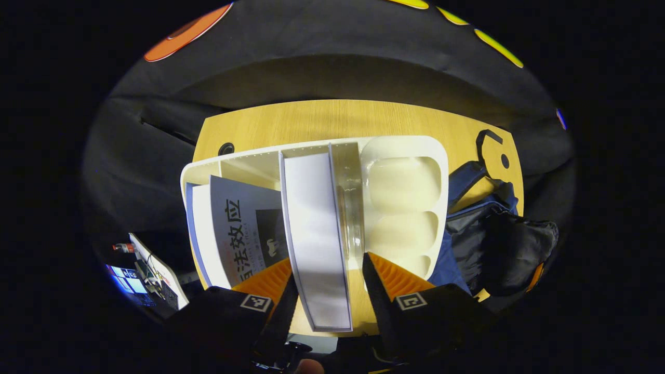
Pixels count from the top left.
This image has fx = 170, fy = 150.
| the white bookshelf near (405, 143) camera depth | 5 inches |
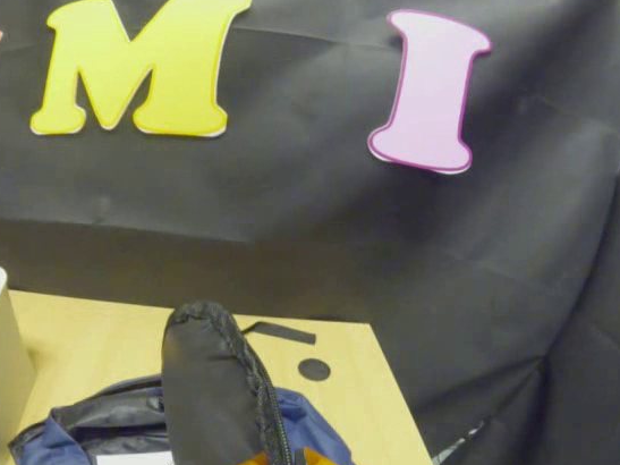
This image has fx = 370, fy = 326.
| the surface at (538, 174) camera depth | 23 inches |
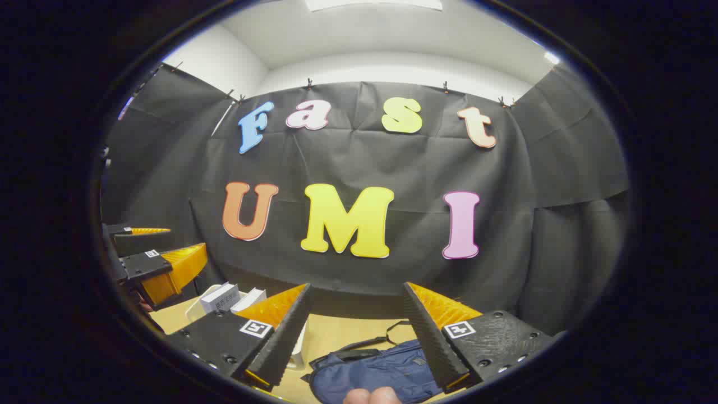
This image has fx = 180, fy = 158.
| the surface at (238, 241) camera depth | 29 inches |
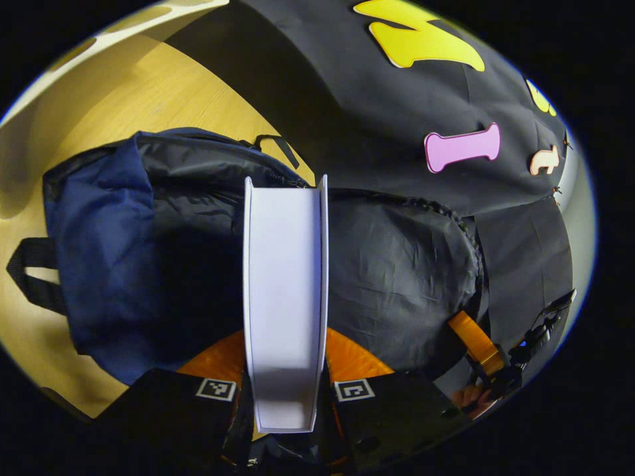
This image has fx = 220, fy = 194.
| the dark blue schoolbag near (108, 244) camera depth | 4 inches |
